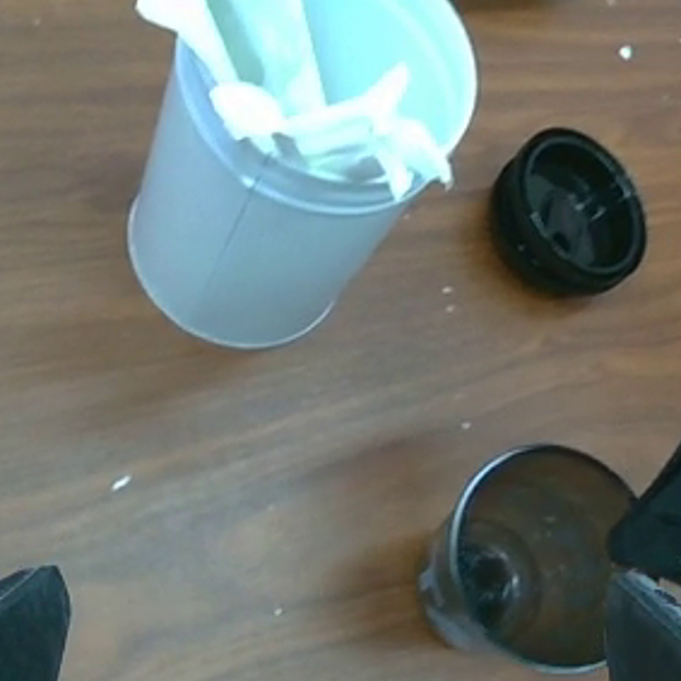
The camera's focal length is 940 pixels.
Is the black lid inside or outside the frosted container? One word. Outside
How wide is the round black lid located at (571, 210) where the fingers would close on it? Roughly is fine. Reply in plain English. To fit around the round black lid located at (571, 210), the fingers should spread 9 centimetres.
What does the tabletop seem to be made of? Brown wood or wood laminate
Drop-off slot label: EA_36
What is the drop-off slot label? EA_36
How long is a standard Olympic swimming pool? 50 metres
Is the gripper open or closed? The gripper is open.
